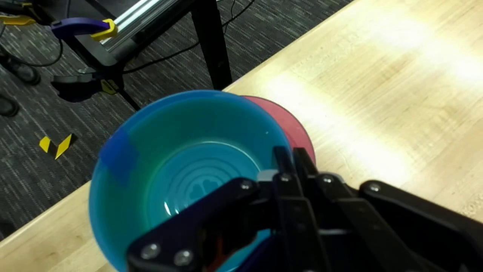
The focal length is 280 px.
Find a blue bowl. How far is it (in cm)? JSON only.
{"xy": [197, 141], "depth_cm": 21.0}
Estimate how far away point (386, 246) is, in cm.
7.7
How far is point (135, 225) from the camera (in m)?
0.18
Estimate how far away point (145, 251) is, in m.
0.08
